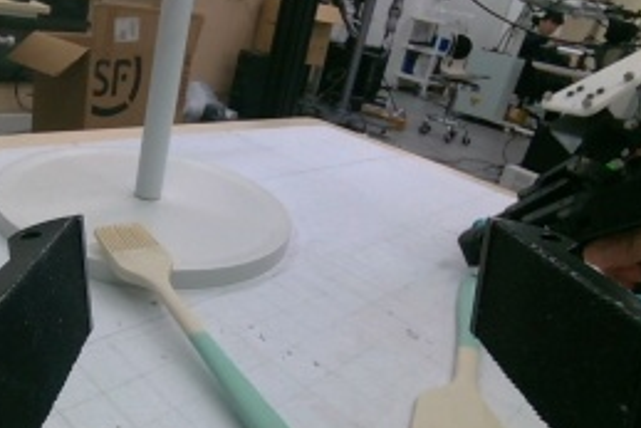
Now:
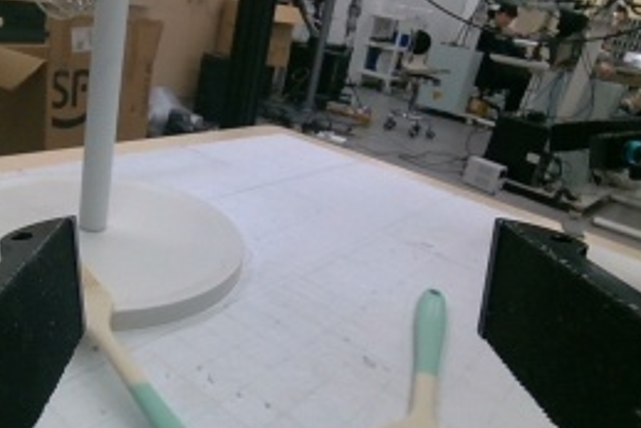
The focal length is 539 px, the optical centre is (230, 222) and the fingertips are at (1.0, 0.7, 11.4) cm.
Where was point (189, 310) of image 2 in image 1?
[240, 276]
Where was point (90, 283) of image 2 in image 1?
[147, 245]
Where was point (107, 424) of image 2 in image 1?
[168, 367]
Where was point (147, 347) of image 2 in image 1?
[203, 305]
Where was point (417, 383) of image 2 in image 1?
[460, 356]
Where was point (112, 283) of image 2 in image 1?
[170, 244]
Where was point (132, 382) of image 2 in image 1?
[192, 331]
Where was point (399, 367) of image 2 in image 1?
[442, 341]
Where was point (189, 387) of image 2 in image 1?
[242, 342]
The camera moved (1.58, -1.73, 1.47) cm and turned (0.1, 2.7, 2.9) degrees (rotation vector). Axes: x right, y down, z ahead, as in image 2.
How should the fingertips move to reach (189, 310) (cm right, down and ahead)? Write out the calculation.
Same point in image 1: (240, 276)
Lens distortion: small
With the camera's turn undone = (240, 276) rotated by (-0.1, -2.7, -2.9) degrees = (217, 277)
Disparity in y = 277 − 310 = -33 px
Pixels from centre = 277 − 222 = 55 px
Depth = (focal length × move down − pixels from centre × move ahead) ÷ disparity = (539 × (-1.73) − 55 × 1.47) ÷ (-33) = (-932.47 − 80.85) ÷ (-33) = -1013.32 ÷ (-33) = 30.7 cm
Right of the camera = (x − centre x) × depth ÷ focal length = (189 − 230) × 30.7 ÷ 539 = -2.3 cm
Down from the camera = (y − centre y) × depth ÷ focal length = (310 − 222) × 30.7 ÷ 539 = 5.0 cm
From the fingertips = (right, down, depth) − fingertips = (-2.3, 5.0, 30.7) − (1.0, 0.7, 11.4) = (-3.3, 4.3, 19.3) cm
Would the fingertips close on that exact spot? no
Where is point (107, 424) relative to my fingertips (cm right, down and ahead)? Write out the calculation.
Same point in image 1: (168, 367)
Lens distortion: small
With the camera's turn undone = (168, 367) rotated by (-0.1, -2.7, -2.9) degrees = (150, 373)
Disparity in y = 373 − 424 = -51 px
Pixels from centre = 373 − 222 = 151 px
Depth = (focal length × move down − pixels from centre × move ahead) ÷ disparity = (539 × (-1.73) − 151 × 1.47) ÷ (-51) = (-932.47 − 221.97) ÷ (-51) = -1154.44 ÷ (-51) = 22.6 cm
Right of the camera = (x − centre x) × depth ÷ focal length = (107 − 230) × 22.6 ÷ 539 = -5.2 cm
Down from the camera = (y − centre y) × depth ÷ focal length = (424 − 222) × 22.6 ÷ 539 = 8.5 cm
From the fingertips = (right, down, depth) − fingertips = (-5.2, 8.5, 22.6) − (1.0, 0.7, 11.4) = (-6.2, 7.8, 11.2) cm
Would the fingertips close on that exact spot? no
